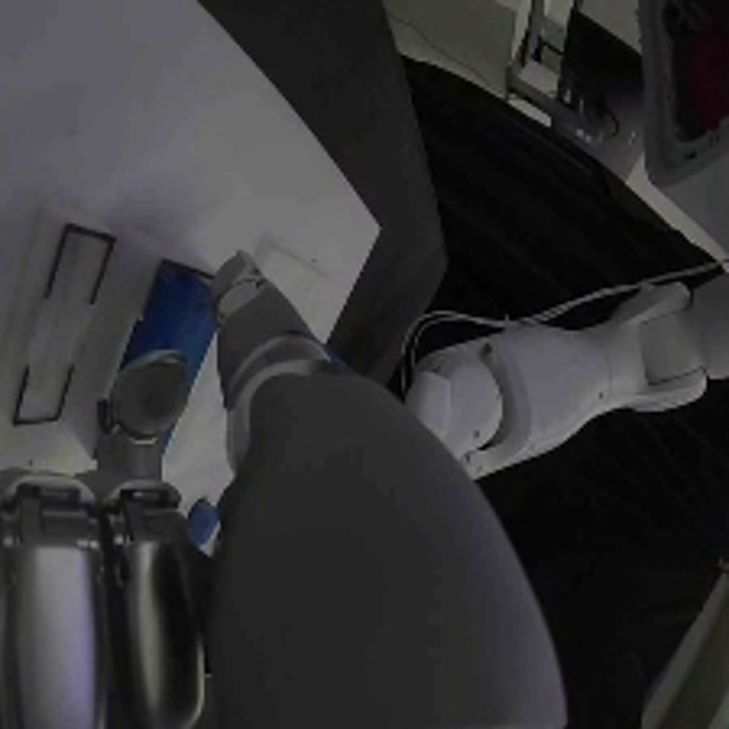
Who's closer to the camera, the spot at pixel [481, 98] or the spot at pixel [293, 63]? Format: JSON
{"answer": "spot at pixel [293, 63]"}
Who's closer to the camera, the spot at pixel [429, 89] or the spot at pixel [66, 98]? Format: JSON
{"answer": "spot at pixel [66, 98]"}
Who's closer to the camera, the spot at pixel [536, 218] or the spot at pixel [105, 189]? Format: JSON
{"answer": "spot at pixel [105, 189]"}
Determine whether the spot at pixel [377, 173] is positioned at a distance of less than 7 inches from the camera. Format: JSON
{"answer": false}
